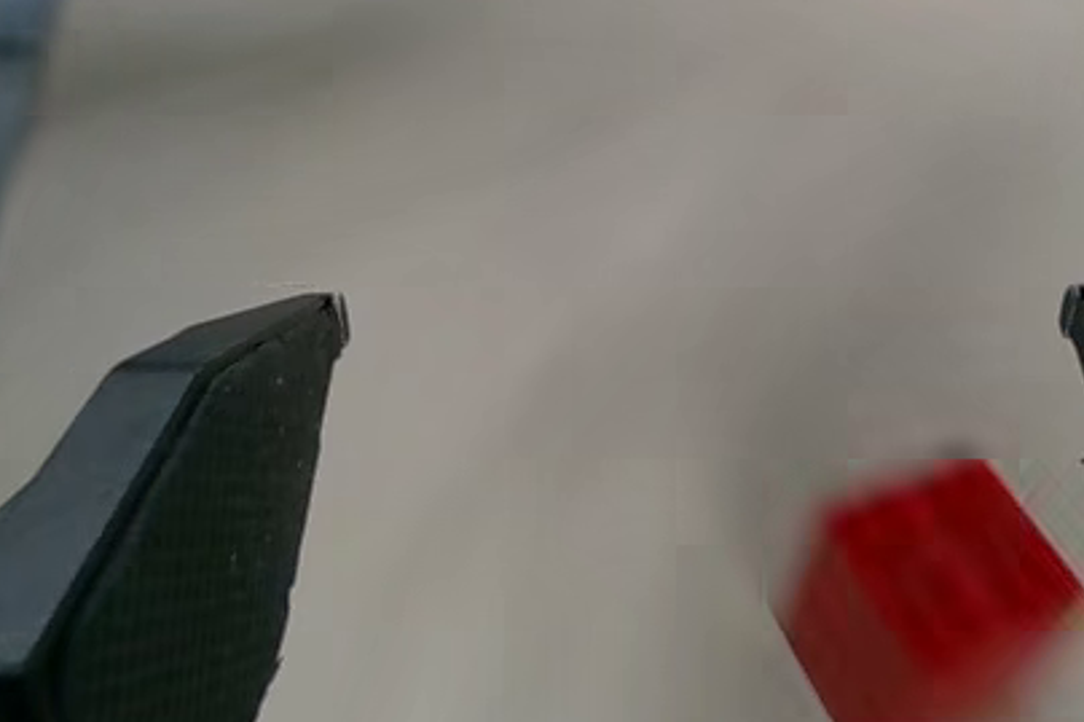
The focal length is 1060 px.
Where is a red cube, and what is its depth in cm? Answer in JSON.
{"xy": [929, 613], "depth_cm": 15.4}
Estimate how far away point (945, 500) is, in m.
0.167
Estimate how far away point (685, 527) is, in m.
0.199
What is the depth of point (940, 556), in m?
0.160
